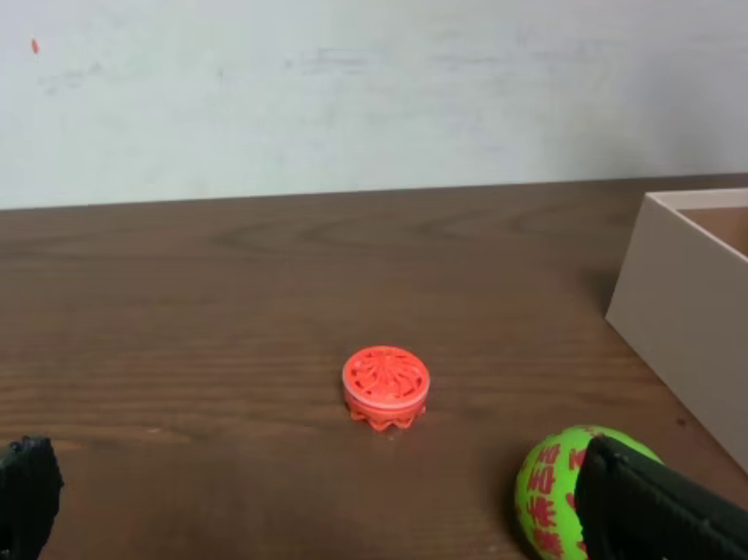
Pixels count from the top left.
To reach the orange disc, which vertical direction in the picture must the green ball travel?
up
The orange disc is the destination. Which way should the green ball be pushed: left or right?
left
